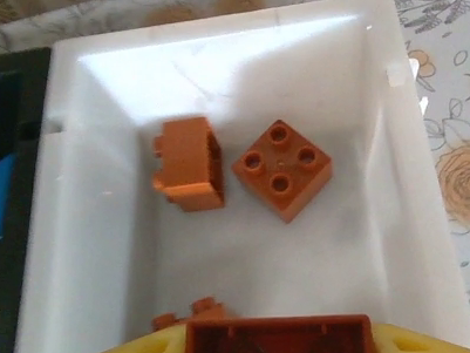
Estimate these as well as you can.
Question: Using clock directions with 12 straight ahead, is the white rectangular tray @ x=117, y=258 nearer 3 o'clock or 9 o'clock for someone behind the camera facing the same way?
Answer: 9 o'clock

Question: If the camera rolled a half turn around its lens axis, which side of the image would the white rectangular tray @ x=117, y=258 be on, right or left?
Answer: Right

